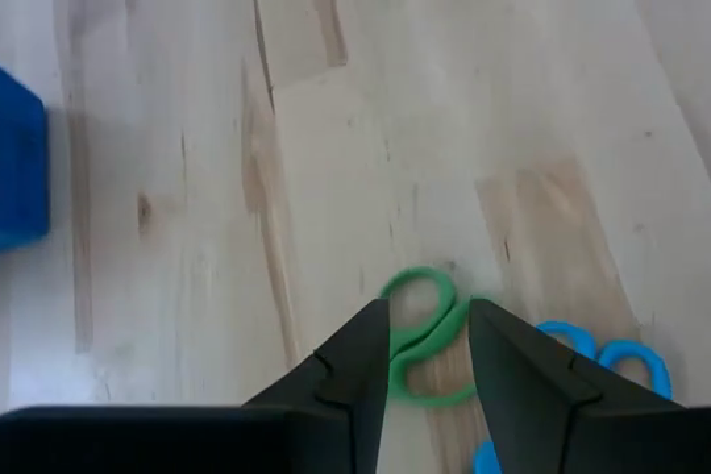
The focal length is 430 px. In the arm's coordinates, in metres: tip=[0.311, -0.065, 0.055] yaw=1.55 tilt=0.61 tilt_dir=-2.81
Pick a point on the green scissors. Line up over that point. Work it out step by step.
Green scissors: at (416, 342)
Spot straight below the gripper: (456, 323)
Gap right in the image ≈ -0.016 m
Gap up in the image ≈ -0.007 m
Image right, in the arm's axes = (cos(yaw), sin(yaw)) = (cos(1.55), sin(1.55)) = (0.021, 1.000)
Image up, in the arm's axes = (-sin(yaw), cos(yaw)) = (-1.000, 0.021)
Move = gap right × image right + gap up × image up = -0.016 × (0.021, 1.000) + (-0.007) × (-1.000, 0.021) = (0.007, -0.016) m
New position = tip + move = (0.311, -0.065) + (0.007, -0.016) = (0.318, -0.081) m
Length of the move = √(0.007² + (-0.016)²) = 0.017 m
Lined up already (within 0.02 m)? 0.017 < 0.02, so yes
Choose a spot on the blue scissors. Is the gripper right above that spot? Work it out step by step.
Blue scissors: at (620, 349)
Spot straight below the gripper: (456, 323)
Gap right in the image ≈ 0.060 m
Gap up in the image ≈ -0.010 m
Image right, in the arm's axes = (cos(yaw), sin(yaw)) = (cos(1.55), sin(1.55)) = (0.021, 1.000)
Image up, in the arm's axes = (-sin(yaw), cos(yaw)) = (-1.000, 0.021)
Move = gap right × image right + gap up × image up = 0.060 × (0.021, 1.000) + (-0.010) × (-1.000, 0.021) = (0.011, 0.060) m
New position = tip + move = (0.311, -0.065) + (0.011, 0.060) = (0.322, -0.005) m
Length of the move = √(0.011² + 0.060²) = 0.061 m
Lined up (within 0.02 m)? 0.061 ≥ 0.02, so no
